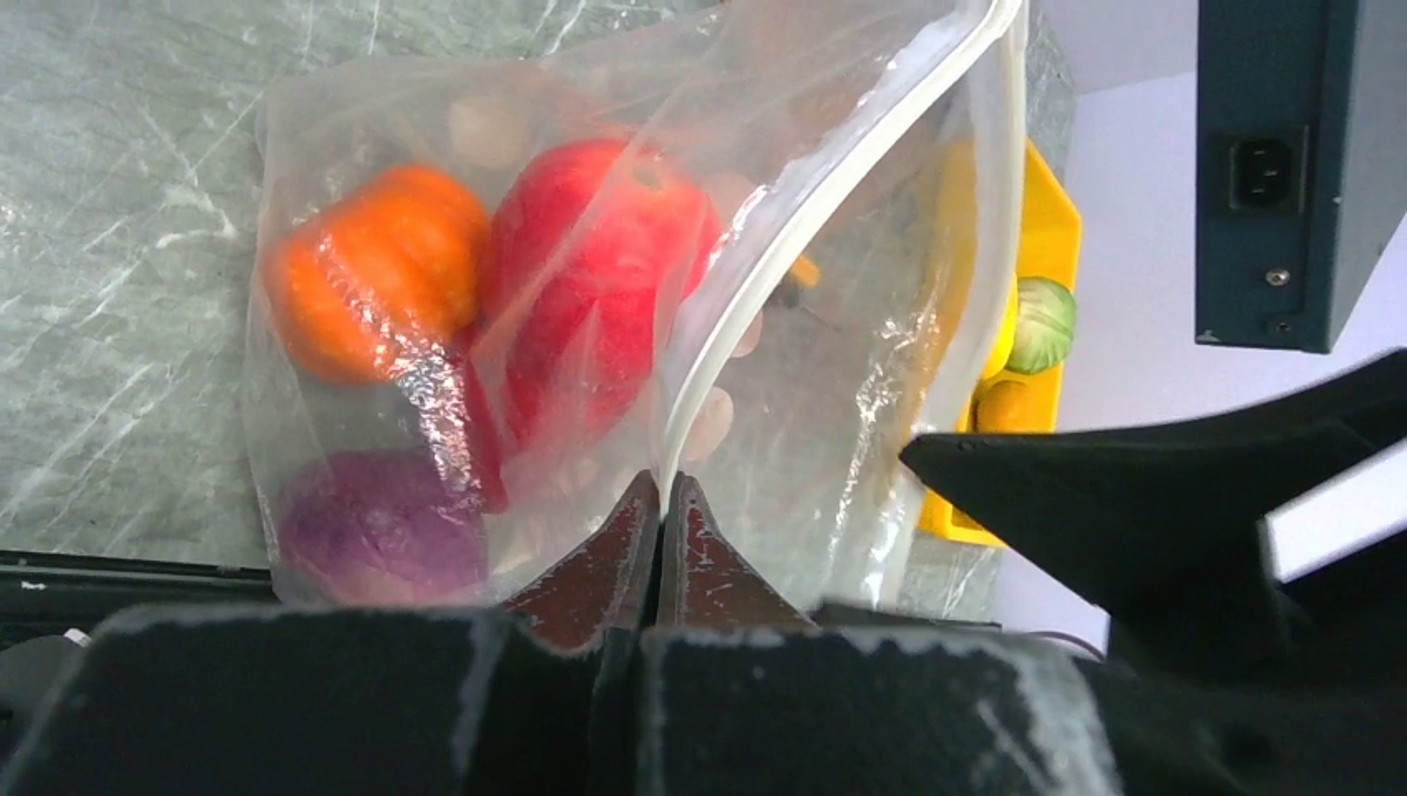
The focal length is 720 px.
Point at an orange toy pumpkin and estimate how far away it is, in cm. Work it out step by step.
Pixel: (369, 272)
Edge pixels: (283, 343), (484, 210)
Apparent size = sqrt((484 - 283)^2 + (343 - 210)^2) = 241 px
Real size: about 8.2 cm
Distance = focal length * real size / apparent size = 720 * 8.2 / 241 = 24.5 cm
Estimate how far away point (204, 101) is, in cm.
24.5
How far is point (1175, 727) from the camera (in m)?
0.114
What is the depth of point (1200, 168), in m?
0.266
